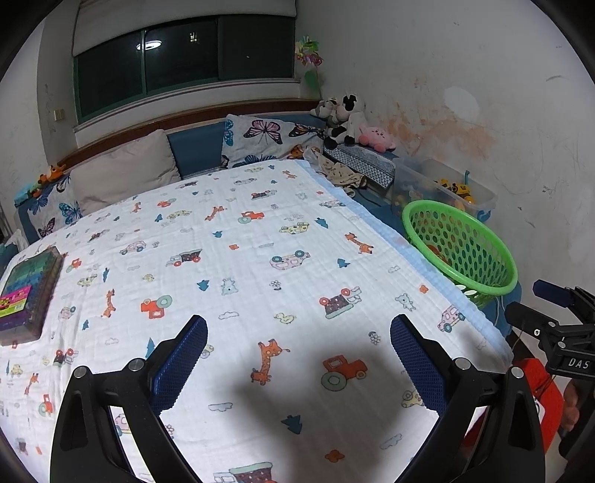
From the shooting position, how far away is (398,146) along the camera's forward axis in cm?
111.7

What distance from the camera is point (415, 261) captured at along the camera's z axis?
11.92 inches

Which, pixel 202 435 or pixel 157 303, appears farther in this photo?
pixel 157 303

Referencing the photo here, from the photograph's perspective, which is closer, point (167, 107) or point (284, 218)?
point (284, 218)

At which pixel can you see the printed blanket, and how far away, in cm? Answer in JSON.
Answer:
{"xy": [260, 260], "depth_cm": 30.5}

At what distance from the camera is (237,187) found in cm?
48.0

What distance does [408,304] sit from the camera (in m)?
0.25

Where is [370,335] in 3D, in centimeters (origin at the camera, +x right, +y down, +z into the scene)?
(7.8, 8.6, 22.1)

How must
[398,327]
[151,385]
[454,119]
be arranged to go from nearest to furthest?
[151,385], [398,327], [454,119]

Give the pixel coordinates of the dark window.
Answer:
[182, 62]

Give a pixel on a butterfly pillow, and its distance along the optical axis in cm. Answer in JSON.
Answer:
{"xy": [268, 139], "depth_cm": 112.6}

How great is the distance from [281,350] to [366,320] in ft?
0.32

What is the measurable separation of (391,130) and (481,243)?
1.00 m

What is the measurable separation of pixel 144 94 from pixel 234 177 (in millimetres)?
1760

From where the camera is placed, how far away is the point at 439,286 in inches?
10.47

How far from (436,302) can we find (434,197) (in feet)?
2.17

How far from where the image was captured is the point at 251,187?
1.581 ft

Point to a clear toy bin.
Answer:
(444,192)

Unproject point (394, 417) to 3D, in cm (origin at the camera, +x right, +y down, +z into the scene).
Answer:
(8.6, 14.6, 15.1)

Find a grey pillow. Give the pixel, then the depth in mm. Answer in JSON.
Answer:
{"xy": [126, 171], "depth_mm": 836}

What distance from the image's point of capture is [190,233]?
35.2 centimetres

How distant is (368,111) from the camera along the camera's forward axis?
1203 mm

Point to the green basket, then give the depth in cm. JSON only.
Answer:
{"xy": [461, 245], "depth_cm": 44.6}
